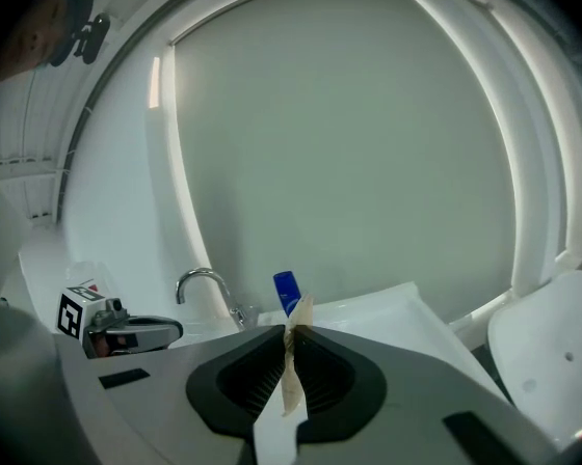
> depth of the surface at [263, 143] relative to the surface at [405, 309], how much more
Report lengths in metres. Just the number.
0.194
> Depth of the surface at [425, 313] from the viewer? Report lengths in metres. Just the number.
0.274
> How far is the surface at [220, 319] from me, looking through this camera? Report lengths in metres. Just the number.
0.491
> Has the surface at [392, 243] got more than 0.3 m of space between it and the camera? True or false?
true
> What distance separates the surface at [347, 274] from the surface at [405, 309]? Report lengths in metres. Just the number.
0.227
